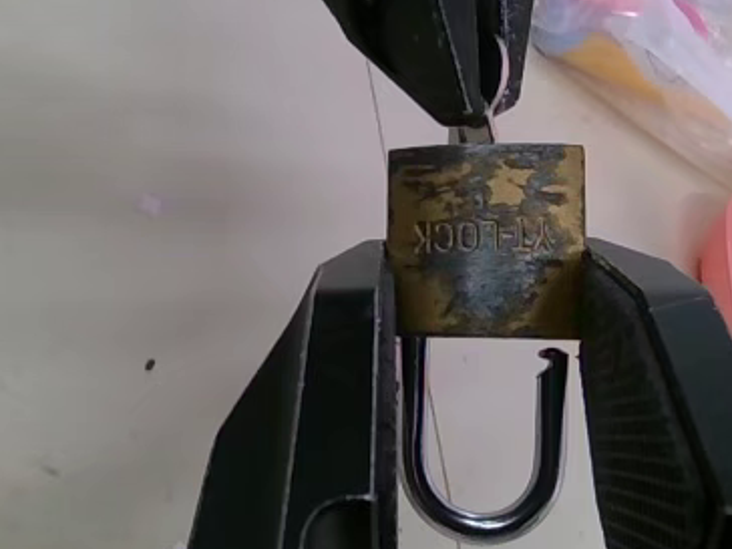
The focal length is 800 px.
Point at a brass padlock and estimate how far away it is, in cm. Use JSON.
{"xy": [485, 240], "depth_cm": 9.5}
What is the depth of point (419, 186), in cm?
9.7
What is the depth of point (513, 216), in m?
0.095
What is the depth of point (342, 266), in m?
0.092
